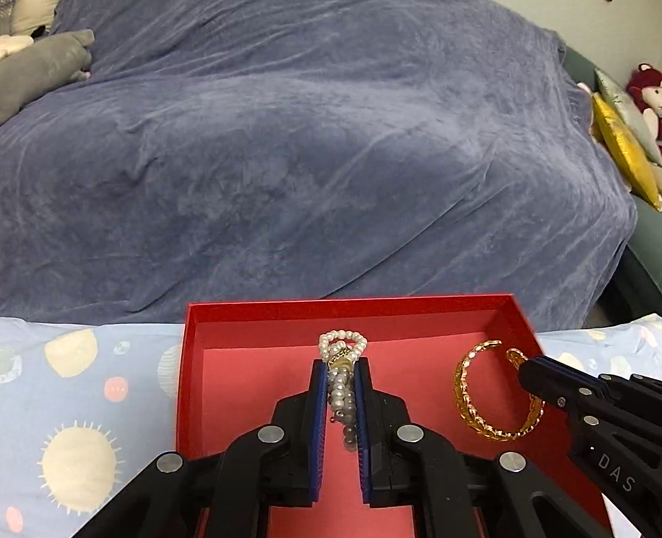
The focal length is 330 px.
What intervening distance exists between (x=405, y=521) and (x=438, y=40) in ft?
3.754

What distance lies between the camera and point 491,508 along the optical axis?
5.4 centimetres

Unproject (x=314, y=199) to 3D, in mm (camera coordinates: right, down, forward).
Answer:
(-31, -128, 603)

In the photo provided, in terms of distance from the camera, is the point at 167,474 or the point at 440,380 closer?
the point at 167,474

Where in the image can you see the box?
(193, 373)

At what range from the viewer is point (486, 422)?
0.672 ft

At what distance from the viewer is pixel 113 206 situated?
0.547 meters

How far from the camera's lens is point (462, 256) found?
2.295ft

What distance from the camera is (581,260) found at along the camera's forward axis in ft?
2.509

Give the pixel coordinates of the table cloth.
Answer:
(49, 411)

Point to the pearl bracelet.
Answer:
(342, 352)

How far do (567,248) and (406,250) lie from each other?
49.3 cm

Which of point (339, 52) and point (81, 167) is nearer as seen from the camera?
point (81, 167)

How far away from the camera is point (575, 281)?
778 millimetres

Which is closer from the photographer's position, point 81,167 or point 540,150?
point 81,167

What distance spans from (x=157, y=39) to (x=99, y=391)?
1004 millimetres

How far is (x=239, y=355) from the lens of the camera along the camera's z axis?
21.8 cm

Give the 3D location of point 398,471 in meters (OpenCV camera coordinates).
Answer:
(0.016, 0.047, 0.066)

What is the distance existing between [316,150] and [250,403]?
0.477 m

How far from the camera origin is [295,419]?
0.280 ft

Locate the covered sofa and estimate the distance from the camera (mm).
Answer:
(289, 145), 555 mm
